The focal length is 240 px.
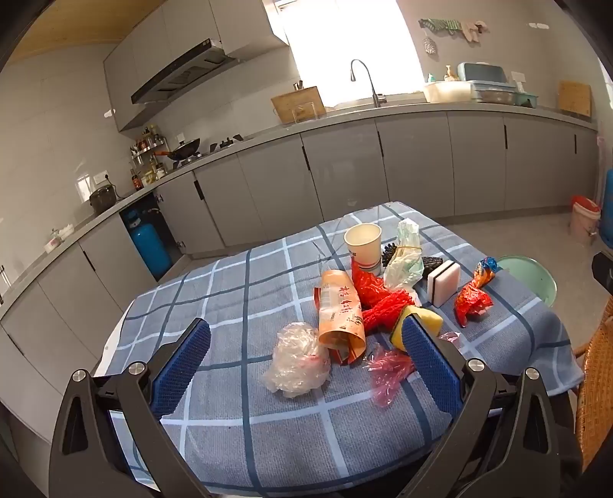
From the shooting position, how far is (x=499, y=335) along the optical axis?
0.232 metres

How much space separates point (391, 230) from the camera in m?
0.550

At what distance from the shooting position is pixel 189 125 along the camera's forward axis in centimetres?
183.7

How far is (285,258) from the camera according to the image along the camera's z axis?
1.875 feet

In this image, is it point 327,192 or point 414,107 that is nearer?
point 414,107

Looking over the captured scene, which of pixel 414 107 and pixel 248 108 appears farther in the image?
pixel 248 108

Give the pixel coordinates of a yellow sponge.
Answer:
(429,318)

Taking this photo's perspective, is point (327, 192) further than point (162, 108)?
No

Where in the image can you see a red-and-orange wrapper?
[475, 297]

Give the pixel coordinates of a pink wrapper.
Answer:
[387,369]

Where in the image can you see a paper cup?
(364,243)

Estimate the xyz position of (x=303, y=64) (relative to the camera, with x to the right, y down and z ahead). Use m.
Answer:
(-0.005, -1.436, 1.401)

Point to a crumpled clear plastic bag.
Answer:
(297, 360)

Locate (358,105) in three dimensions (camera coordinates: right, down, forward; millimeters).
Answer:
(410, -1099, 1505)

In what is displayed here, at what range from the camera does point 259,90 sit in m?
1.576

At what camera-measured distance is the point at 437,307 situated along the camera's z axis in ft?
1.061

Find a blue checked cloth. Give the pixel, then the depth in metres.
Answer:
[238, 290], 0.515 metres

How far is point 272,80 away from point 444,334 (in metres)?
1.980

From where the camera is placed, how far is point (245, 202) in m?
1.548

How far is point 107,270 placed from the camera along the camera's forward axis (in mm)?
1164

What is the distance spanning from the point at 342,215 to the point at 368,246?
1.093 metres

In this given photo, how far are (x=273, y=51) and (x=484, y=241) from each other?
6.629 feet

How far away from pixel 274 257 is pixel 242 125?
1669 millimetres
